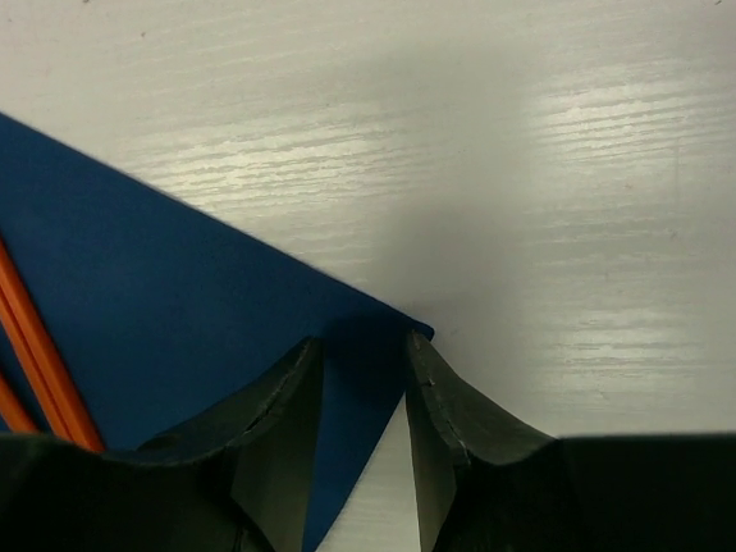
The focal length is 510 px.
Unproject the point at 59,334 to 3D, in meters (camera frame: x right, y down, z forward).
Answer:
(-0.106, 0.020, 0.174)

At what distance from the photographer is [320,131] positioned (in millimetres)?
142

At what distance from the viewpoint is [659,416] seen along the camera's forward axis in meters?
0.145

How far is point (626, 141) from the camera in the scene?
12.7cm

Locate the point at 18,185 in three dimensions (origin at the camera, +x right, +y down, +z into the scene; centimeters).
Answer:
(-11.1, -2.9, 16.3)

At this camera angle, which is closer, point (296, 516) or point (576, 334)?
point (296, 516)

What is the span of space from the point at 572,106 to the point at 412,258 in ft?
0.190

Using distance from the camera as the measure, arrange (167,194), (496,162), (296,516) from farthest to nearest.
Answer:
(167,194) > (496,162) > (296,516)

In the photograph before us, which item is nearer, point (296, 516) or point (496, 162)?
point (296, 516)

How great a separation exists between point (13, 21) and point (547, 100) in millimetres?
153

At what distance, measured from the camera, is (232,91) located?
14.3 centimetres

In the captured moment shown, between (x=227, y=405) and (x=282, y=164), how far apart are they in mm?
77

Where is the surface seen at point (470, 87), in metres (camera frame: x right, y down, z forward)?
(0.027, -0.049, 0.131)

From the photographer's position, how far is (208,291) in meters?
0.160

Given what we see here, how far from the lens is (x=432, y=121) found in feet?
0.443

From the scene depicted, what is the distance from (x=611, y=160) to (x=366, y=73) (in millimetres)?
68

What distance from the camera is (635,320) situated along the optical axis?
13.9 centimetres

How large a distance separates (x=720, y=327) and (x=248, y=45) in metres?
0.150

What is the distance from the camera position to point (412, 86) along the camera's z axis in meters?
0.134

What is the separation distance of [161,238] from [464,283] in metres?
0.094

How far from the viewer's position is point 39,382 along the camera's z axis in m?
0.174

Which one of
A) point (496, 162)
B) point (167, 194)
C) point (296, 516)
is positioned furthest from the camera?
point (167, 194)
